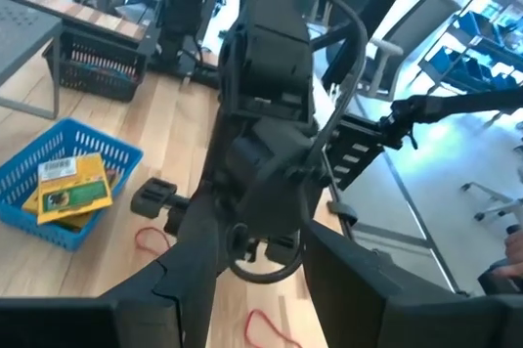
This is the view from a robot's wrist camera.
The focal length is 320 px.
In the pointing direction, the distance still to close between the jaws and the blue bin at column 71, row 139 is 12.3 inches.
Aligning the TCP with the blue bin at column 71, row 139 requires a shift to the left.
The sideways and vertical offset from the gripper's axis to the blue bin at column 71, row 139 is 8.9 inches left and 1.6 inches down.
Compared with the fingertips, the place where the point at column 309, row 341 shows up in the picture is lower.
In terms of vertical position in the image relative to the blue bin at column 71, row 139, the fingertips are further down.
